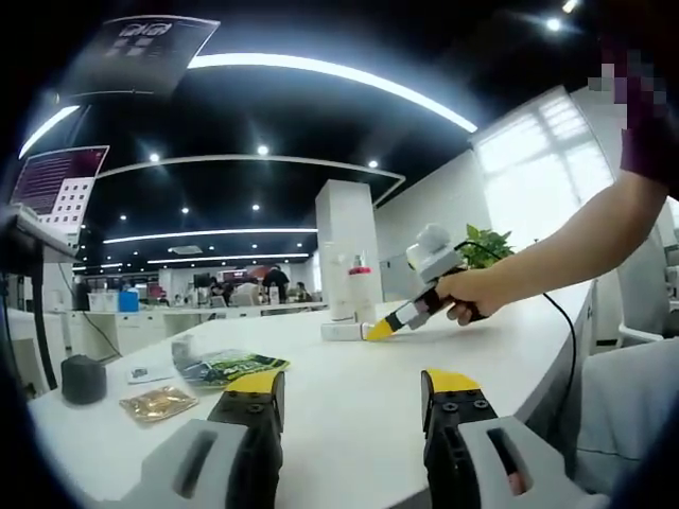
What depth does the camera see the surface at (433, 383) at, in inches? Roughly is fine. 4 in.
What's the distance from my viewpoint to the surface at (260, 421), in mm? 61 mm.
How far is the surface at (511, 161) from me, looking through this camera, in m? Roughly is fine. 1.80 m.
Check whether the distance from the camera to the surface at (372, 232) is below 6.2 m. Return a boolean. True
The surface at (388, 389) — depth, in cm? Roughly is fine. 15 cm.
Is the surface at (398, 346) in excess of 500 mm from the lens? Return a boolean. False
